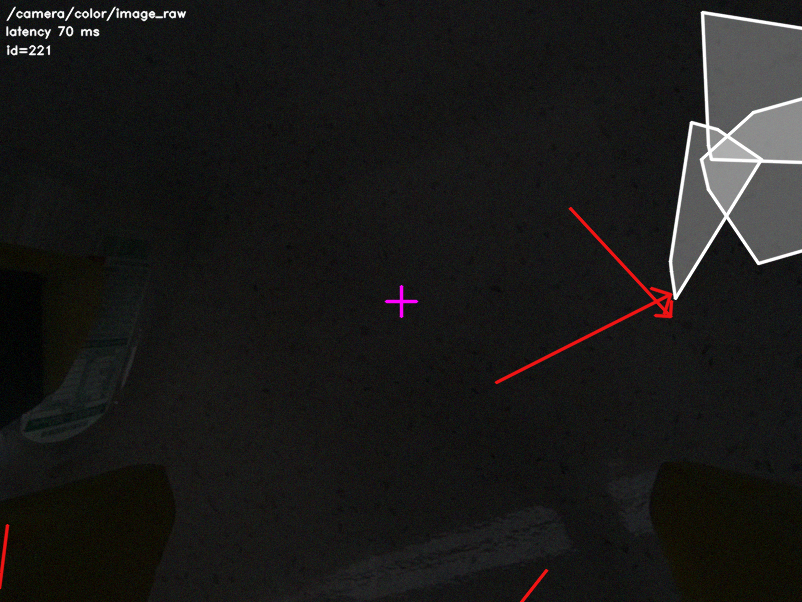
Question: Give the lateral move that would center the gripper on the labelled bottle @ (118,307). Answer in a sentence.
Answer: The left-right offset of the labelled bottle @ (118,307) with respect to the end effector is 99 mm to the left.

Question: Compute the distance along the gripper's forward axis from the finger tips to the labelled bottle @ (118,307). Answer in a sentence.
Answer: The forward distance from the fingertips along the approach axis to the labelled bottle @ (118,307) is 81 mm.

